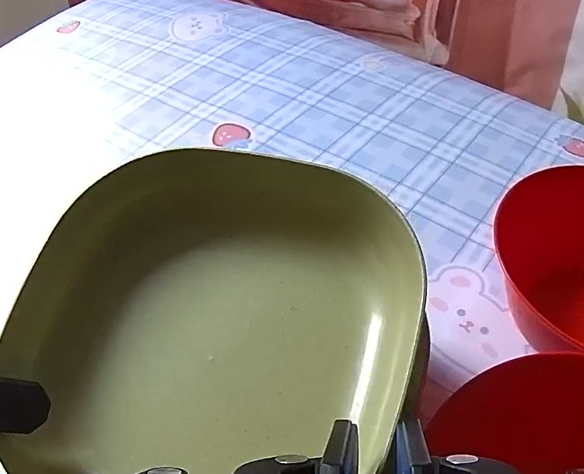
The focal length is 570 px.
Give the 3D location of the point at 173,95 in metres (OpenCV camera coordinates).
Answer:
(-0.089, -0.105, 0.416)

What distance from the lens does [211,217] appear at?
238 millimetres

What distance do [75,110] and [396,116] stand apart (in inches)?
9.20

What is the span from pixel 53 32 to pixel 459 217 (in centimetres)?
43.9

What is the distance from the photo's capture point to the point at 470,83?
431 millimetres

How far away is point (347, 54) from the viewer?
1.489ft

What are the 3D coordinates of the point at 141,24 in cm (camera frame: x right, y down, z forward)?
(-14.6, -20.1, 51.4)

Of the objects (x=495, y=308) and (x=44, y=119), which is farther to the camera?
(x=44, y=119)

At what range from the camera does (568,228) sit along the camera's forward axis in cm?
27.3

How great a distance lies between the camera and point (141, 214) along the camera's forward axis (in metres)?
0.23

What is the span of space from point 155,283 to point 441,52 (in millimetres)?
423

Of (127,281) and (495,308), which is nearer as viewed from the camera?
(127,281)

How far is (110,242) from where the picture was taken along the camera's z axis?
23.0 centimetres

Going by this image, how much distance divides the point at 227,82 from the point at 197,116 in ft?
0.15

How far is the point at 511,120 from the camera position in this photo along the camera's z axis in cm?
38.4

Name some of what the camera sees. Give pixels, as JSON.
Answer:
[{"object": "top green plate", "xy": [217, 313]}]

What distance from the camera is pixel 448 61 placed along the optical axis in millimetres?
547

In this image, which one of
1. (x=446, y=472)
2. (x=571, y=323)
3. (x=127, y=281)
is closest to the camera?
(x=446, y=472)
